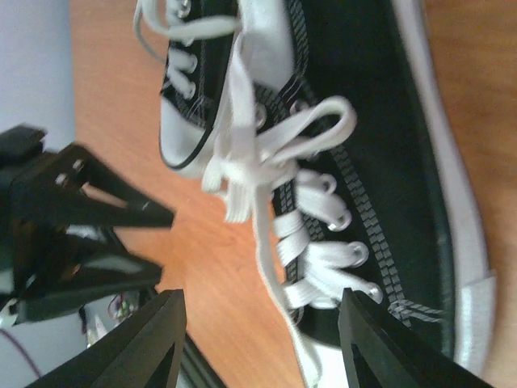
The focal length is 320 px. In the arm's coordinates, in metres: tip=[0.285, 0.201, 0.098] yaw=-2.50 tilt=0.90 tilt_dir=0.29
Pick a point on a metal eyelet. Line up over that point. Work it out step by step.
Metal eyelet: pixel (345, 218)
Where the gripper would land: (362, 262)
Offset right in the picture ~ -0.011 m
Offset up in the picture ~ 0.016 m
Picture right, in the arm's axes = (cos(yaw), sin(yaw)) = (cos(-2.50), sin(-2.50)) = (-0.801, -0.598)
Picture up, in the arm's axes = (-sin(yaw), cos(yaw)) = (0.598, -0.801)
Move = offset right * picture right + offset up * picture up = -0.011 * (-0.801, -0.598) + 0.016 * (0.598, -0.801) = (0.018, -0.006) m
New position = tip + move = (0.285, 0.201) + (0.018, -0.006) = (0.303, 0.195) m
Length of the move = sqrt(0.018**2 + (-0.006)**2) = 0.019 m
Lined up before moving (within 0.02 m)? 0.019 < 0.02, so yes
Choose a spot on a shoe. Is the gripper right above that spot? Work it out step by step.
Shoe: pixel (279, 64)
Where the gripper would land: (362, 262)
Offset right in the picture ~ -0.047 m
Offset up in the picture ~ 0.084 m
Picture right, in the arm's axes = (cos(yaw), sin(yaw)) = (cos(-2.50), sin(-2.50)) = (-0.801, -0.598)
Picture up, in the arm's axes = (-sin(yaw), cos(yaw)) = (0.598, -0.801)
Move = offset right * picture right + offset up * picture up = -0.047 * (-0.801, -0.598) + 0.084 * (0.598, -0.801) = (0.088, -0.039) m
New position = tip + move = (0.285, 0.201) + (0.088, -0.039) = (0.373, 0.162) m
Length of the move = sqrt(0.088**2 + (-0.039)**2) = 0.096 m
Lined up (within 0.02 m)? 0.096 >= 0.02, so no
